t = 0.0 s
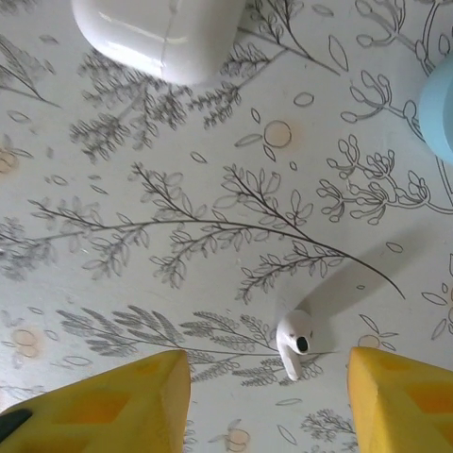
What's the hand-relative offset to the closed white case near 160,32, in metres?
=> left 0.028, up 0.077, forward 0.038
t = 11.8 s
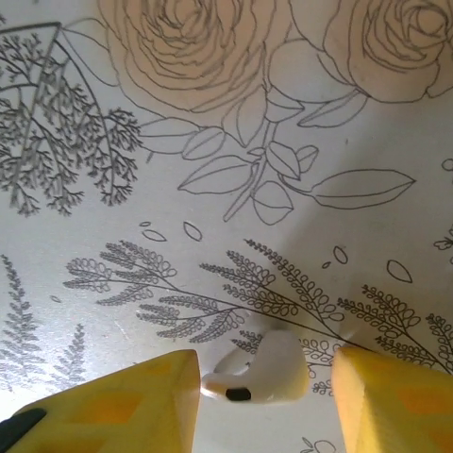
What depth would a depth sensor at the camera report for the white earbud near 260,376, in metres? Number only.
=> 0.081
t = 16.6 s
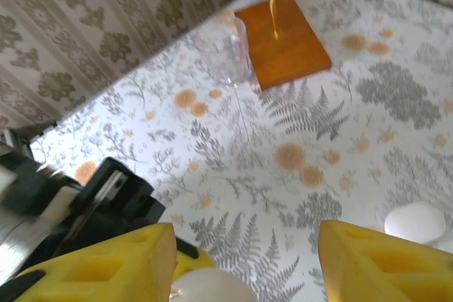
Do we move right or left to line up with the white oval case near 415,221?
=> right
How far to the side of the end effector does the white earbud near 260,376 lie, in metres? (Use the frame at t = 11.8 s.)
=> left 0.002
